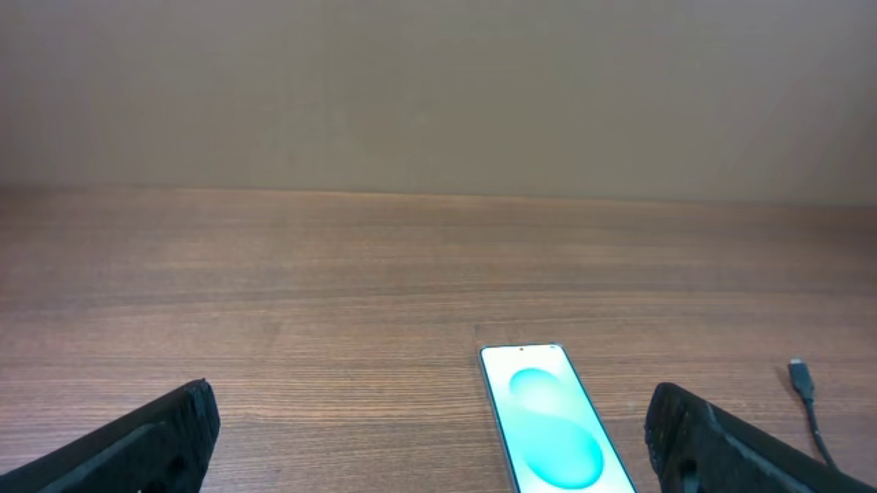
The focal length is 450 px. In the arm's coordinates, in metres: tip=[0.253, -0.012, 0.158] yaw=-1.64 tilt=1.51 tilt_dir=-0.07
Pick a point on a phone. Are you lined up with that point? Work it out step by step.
Phone: pixel (562, 453)
Spot straight below the gripper: below the picture
Error right in the picture ≈ 0.089 m
Error up in the picture ≈ 0.110 m
Picture right, in the arm's axes = (cos(yaw), sin(yaw)) = (cos(-1.64), sin(-1.64)) = (-0.069, -0.998)
Picture up, in the arm's axes = (-sin(yaw), cos(yaw)) = (0.998, -0.069)
Move = error right × picture right + error up × picture up = 0.089 × (-0.069, -0.998) + 0.110 × (0.998, -0.069) = (0.104, -0.096) m
Target = tip + move = (0.253, -0.012) + (0.104, -0.096) = (0.357, -0.108) m
Length of the move = √(0.104² + (-0.096)²) = 0.142 m
Lined up (within 0.02 m)? 0.142 ≥ 0.02, so no
